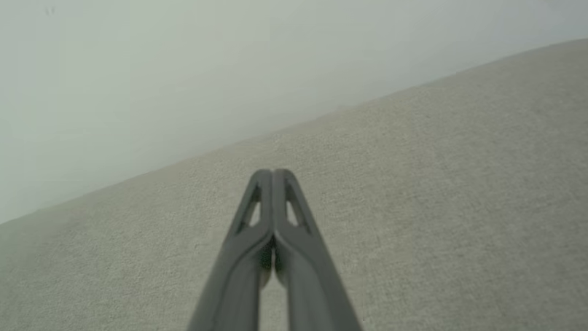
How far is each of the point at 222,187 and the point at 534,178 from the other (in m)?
0.279

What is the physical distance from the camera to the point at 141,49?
0.589 metres

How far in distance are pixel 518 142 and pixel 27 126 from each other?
0.812 metres

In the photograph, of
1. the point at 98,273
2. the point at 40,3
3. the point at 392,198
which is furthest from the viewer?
the point at 40,3

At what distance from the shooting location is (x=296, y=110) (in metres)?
0.653

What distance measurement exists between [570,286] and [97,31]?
26.58 inches

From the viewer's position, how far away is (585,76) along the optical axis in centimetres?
34.4

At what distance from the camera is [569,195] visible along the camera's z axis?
0.240m

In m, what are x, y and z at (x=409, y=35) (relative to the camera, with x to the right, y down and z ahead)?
(0.185, -0.211, 0.585)

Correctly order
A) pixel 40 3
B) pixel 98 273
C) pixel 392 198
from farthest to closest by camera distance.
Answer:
pixel 40 3 > pixel 98 273 > pixel 392 198

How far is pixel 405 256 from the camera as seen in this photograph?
0.240 m

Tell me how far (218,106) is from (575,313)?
0.573 meters

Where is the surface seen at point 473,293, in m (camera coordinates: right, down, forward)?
(0.102, 0.073, 0.208)

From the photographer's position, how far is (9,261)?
41.9cm

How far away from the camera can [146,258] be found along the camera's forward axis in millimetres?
328

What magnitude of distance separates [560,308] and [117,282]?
1.061 feet

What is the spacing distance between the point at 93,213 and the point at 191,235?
8.09 inches

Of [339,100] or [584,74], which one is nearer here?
[584,74]

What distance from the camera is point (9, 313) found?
329mm

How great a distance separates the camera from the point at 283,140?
44.1 cm

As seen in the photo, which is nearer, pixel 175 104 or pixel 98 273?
pixel 98 273

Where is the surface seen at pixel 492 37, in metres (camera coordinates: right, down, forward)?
(0.319, -0.207, 0.588)

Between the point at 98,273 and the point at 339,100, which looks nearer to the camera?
the point at 98,273
